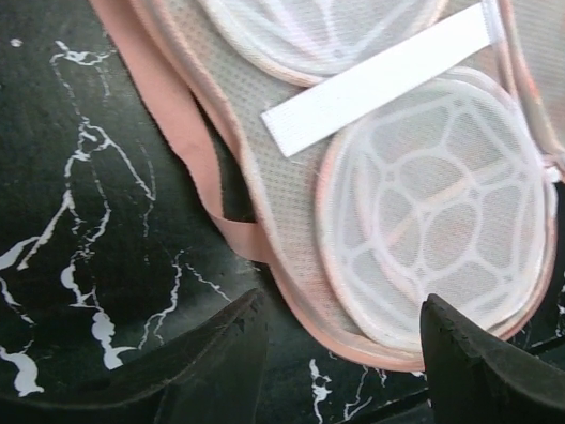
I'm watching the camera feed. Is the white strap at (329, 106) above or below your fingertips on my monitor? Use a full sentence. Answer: The white strap at (329, 106) appears above the fingertips in the image.
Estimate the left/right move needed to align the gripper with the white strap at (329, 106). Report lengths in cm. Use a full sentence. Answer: The side-to-side move that centers the gripper on the white strap at (329, 106) is 0.7 cm left.
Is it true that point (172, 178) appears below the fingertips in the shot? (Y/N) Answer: N.
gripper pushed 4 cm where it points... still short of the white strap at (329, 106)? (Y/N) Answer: Y.
